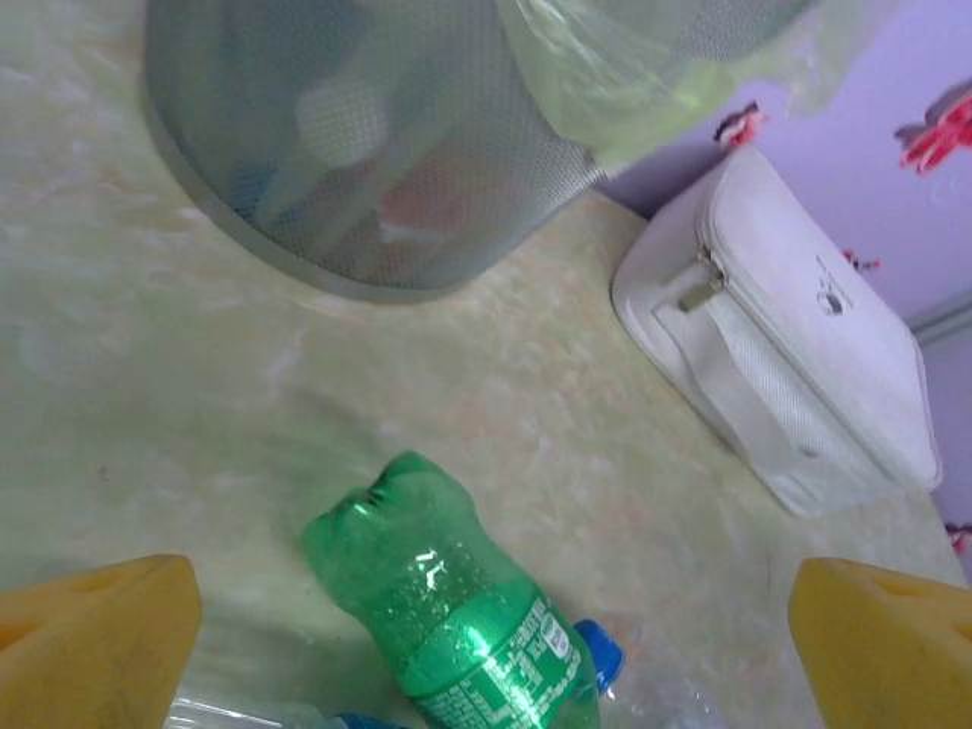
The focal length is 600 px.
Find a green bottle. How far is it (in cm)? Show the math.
Position in the image: (467, 631)
Opposite edges: (394, 673), (523, 571)
Span in pixels = √((523 − 394)² + (673 − 571)²) = 164 px
Physical span ≈ 5.6 cm
Distance = focal length × physical span / span in pixels = 600 × 5.6 / 164 = 20.5 cm
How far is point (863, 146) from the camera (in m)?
0.526
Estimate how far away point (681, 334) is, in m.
0.409
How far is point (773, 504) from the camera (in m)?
0.449
